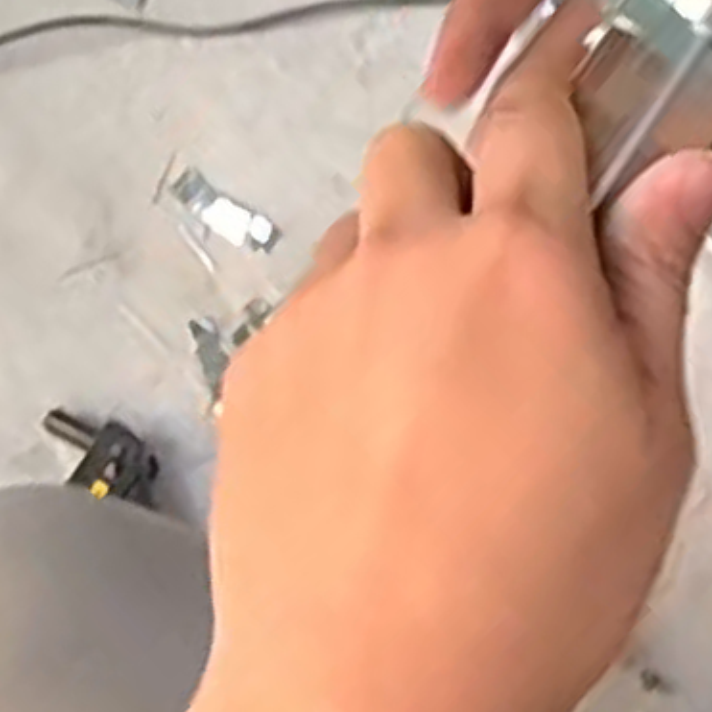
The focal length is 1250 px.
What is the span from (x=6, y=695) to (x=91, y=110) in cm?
61.6

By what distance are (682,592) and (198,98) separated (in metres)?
0.476

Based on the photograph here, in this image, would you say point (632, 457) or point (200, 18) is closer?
point (632, 457)

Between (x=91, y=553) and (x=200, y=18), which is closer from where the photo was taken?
(x=91, y=553)

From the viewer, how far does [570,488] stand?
0.636 feet

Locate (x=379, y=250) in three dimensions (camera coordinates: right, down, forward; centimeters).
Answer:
(0.4, -1.9, 22.1)

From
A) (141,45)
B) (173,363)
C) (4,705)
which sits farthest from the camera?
(141,45)

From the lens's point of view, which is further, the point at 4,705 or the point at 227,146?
the point at 227,146

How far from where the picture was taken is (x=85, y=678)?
347 mm

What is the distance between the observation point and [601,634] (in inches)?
7.45

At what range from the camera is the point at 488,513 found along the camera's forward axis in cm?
19.2

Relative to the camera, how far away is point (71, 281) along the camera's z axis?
84.8cm

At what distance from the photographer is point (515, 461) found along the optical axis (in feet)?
0.637

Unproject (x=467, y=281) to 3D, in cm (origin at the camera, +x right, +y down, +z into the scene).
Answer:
(1.8, -1.2, 20.6)

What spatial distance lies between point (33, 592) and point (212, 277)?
516 mm

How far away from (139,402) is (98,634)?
0.474 metres

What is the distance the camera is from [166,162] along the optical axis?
88.6 cm

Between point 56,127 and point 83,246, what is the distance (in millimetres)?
94

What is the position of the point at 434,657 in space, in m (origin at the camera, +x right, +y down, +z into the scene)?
(0.012, 0.045, 0.186)

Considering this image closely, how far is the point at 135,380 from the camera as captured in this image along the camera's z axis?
0.822 metres

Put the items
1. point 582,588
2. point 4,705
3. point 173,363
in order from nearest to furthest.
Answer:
point 582,588
point 4,705
point 173,363

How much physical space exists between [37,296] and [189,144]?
0.153 meters

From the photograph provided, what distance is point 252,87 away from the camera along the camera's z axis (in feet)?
2.986
